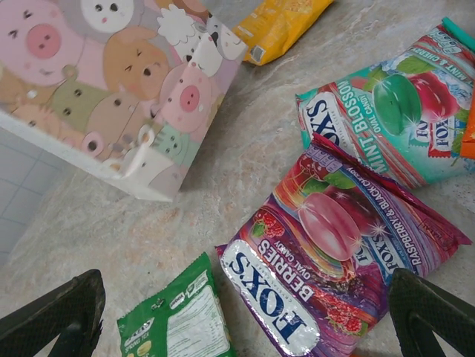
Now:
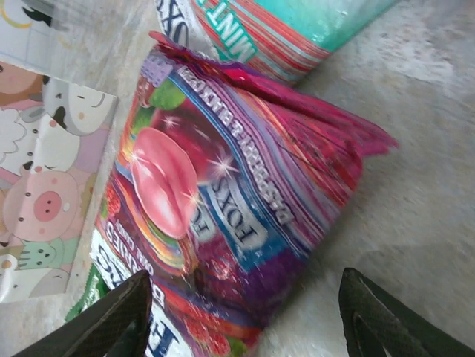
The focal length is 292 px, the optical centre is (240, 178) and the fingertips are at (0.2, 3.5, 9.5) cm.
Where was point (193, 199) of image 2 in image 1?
[357, 242]
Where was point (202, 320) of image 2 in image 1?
[345, 310]
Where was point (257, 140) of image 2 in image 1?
[403, 221]
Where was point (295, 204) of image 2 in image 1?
[423, 257]
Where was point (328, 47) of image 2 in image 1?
[429, 182]
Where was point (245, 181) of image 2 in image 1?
[395, 240]
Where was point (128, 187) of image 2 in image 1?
[295, 223]
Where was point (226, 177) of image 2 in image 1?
[382, 235]
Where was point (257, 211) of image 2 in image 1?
[402, 256]
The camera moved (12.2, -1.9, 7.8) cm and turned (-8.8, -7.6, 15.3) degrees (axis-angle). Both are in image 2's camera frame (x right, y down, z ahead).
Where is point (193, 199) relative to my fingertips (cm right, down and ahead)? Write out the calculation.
In image 1: (357, 242)
Lens distortion: small
With the camera's turn undone = (357, 242) rotated by (8.8, 7.6, -15.3) degrees = (410, 159)
Shift in x = 410 - 193 = 217 px
Pixels from centre = 410 - 240 = 170 px
Depth = (focal length · move right - pixels from centre · move ahead) / shift = (292 · 12.2 - 170 · 7.8) / 217 = (3562.4 - 1326) / 217 = 2236.4 / 217 = 10.3 cm
Right of the camera = (x - centre x) · depth / focal length = (193 - 240) · 10.3 / 292 = -1.7 cm
Down from the camera = (y - centre y) · depth / focal length = (199 - 178) · 10.3 / 292 = 0.7 cm
Offset = (right, down, depth) - fingertips = (-1.7, 0.7, 10.3) - (0.2, 3.5, 9.5) = (-1.9, -2.8, 0.8) cm
Between the fingers? no
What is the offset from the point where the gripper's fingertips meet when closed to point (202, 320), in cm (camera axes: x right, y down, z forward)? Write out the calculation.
In image 1: (345, 310)
Lens distortion: small
With the camera's turn undone = (345, 310) rotated by (8.8, 7.6, -15.3) degrees = (411, 229)
Shift in x = 411 - 202 = 209 px
Pixels from centre = 411 - 240 = 171 px
Depth = (focal length · move right - pixels from centre · move ahead) / shift = (292 · 12.2 - 171 · 7.8) / 209 = (3562.4 - 1333.8) / 209 = 2228.6 / 209 = 10.7 cm
Right of the camera = (x - centre x) · depth / focal length = (202 - 240) · 10.7 / 292 = -1.4 cm
Down from the camera = (y - centre y) · depth / focal length = (320 - 178) · 10.7 / 292 = 5.2 cm
Offset = (right, down, depth) - fingertips = (-1.4, 5.2, 10.7) - (0.2, 3.5, 9.5) = (-1.6, 1.7, 1.2) cm
Between the fingers? no
